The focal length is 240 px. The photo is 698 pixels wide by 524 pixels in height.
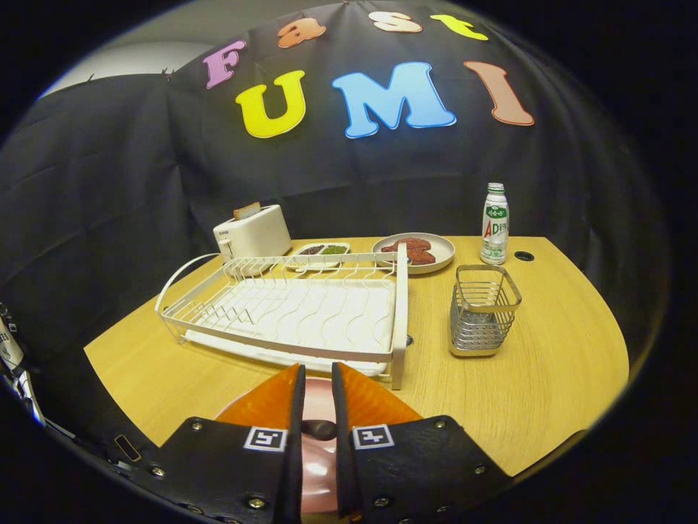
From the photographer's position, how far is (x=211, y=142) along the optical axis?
756mm

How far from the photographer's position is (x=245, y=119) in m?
0.70

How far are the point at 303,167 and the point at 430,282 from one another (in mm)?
594

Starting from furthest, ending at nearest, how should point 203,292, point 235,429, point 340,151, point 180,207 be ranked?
point 180,207
point 340,151
point 203,292
point 235,429

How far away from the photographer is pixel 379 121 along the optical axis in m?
0.60

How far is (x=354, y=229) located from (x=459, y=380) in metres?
0.65

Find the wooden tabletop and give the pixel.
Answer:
[544, 378]

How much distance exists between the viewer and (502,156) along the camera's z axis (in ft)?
1.74

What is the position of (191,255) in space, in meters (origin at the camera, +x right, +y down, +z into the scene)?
(-0.723, -0.045, 0.932)

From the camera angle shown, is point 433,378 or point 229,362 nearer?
point 433,378

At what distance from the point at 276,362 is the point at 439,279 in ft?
1.17

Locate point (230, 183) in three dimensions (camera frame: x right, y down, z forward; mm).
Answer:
(-468, -371, 830)

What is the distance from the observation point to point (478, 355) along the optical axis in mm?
247

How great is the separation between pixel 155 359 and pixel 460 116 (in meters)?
1.00

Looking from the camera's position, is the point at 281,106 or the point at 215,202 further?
the point at 215,202

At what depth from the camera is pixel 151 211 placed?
2.379 ft

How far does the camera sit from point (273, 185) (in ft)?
2.64

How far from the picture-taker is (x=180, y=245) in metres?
0.88
